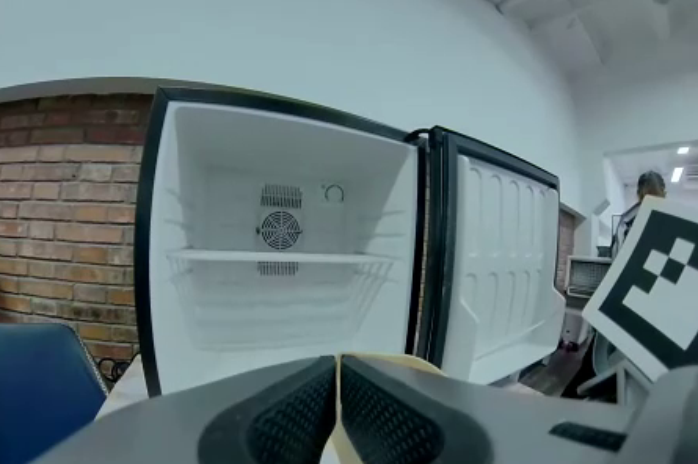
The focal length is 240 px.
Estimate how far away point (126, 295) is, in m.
0.563
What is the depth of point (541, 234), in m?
0.446
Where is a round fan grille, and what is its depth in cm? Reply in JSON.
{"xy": [279, 228], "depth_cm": 50.8}
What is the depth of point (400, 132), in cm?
37.4
